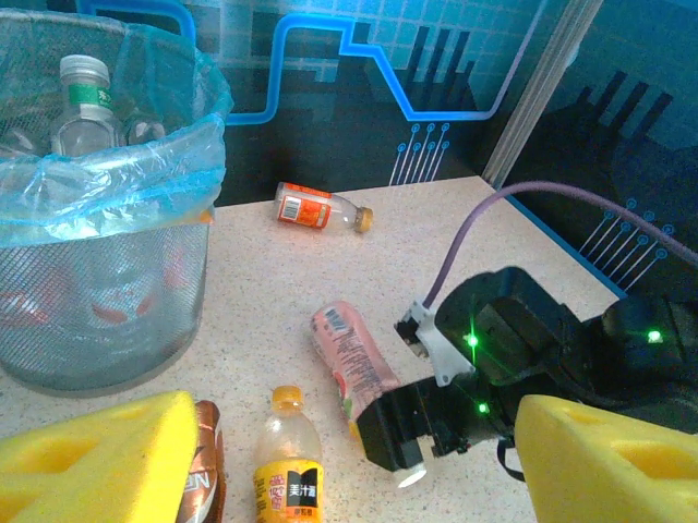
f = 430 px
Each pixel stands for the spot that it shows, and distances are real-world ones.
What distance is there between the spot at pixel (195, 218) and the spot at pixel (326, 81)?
39cm

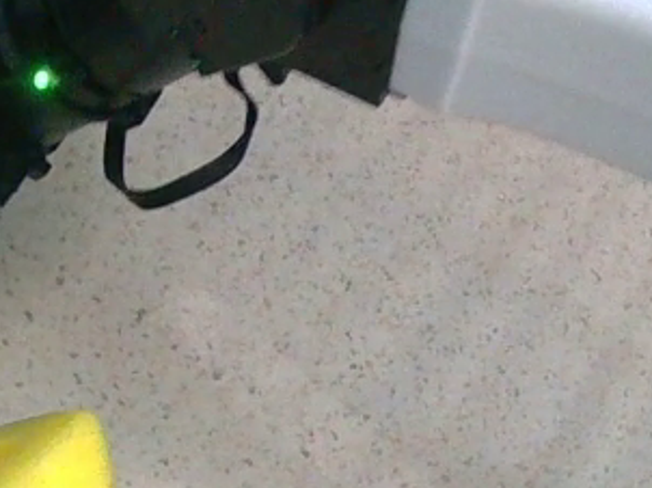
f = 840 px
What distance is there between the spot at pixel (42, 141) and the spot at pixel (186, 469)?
15cm

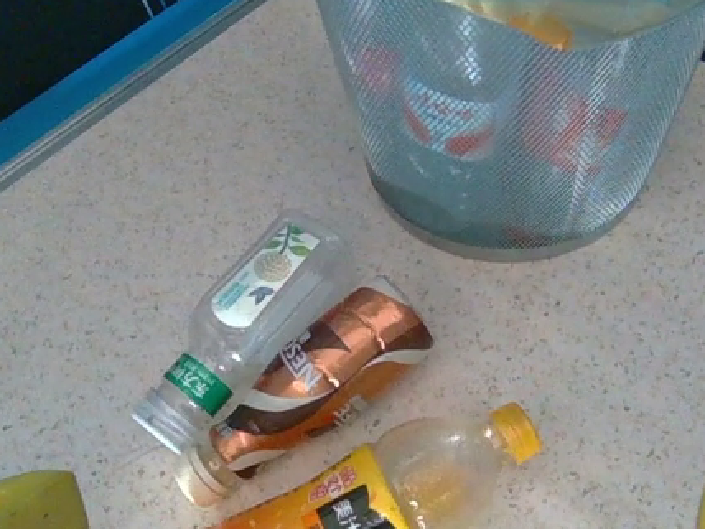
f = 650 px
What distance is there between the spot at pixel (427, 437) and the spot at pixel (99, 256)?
31cm

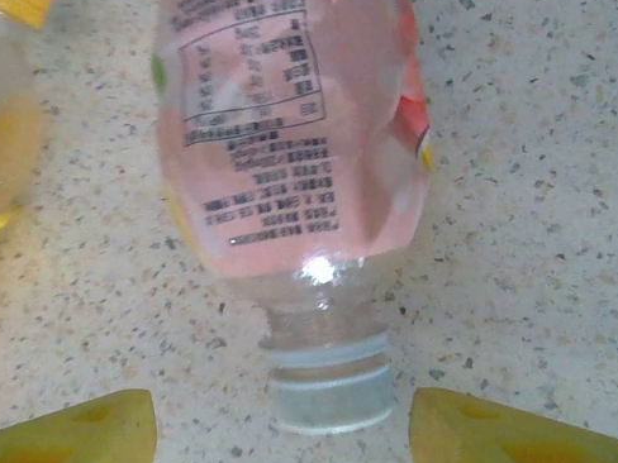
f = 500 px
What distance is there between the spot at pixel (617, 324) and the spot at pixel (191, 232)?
12cm

